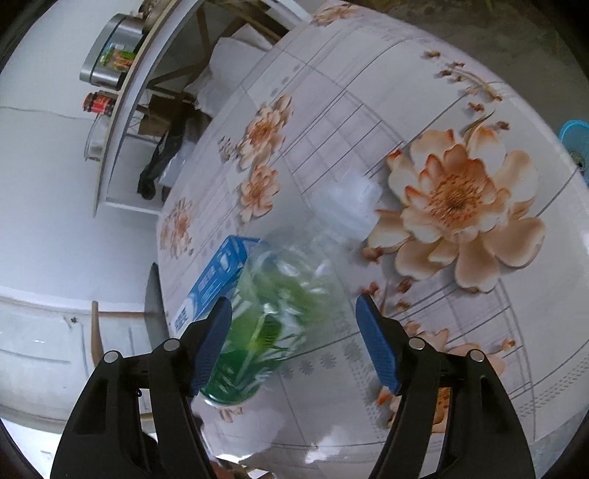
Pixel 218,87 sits 88.1 centimetres from the camera.
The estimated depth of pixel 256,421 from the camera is 20.7 centimetres.
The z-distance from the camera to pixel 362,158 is 16.7 centimetres.
